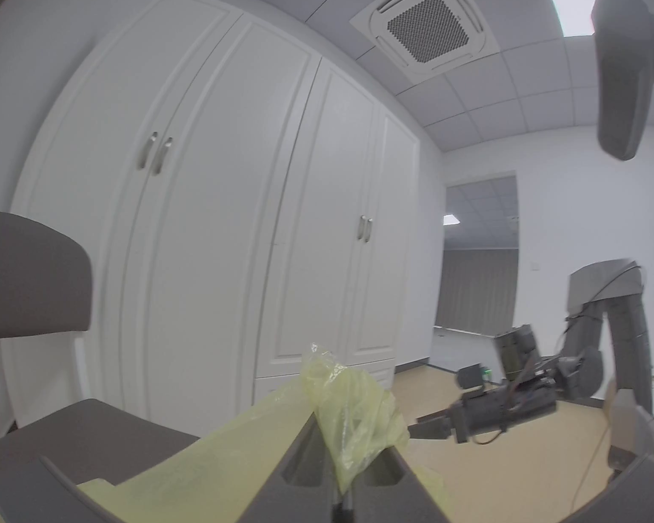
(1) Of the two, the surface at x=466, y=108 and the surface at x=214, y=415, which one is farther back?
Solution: The surface at x=466, y=108.
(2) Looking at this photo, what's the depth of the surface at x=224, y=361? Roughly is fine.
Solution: ~23 inches.
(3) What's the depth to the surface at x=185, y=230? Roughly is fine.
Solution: ~21 inches.
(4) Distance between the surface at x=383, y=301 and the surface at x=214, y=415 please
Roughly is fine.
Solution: ~33 inches.
